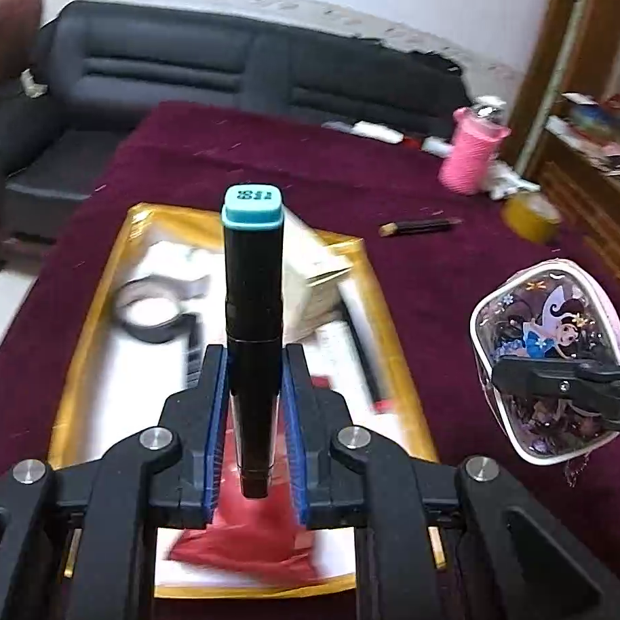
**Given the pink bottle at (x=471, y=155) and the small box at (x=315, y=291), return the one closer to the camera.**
The small box

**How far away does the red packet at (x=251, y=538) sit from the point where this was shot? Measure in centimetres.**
18.3 cm

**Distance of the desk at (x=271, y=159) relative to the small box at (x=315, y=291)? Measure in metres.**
0.364 m

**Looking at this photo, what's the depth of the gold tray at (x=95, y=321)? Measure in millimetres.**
266 mm

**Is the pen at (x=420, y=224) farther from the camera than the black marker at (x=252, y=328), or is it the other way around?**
The pen

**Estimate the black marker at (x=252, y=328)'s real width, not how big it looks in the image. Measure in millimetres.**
15 mm

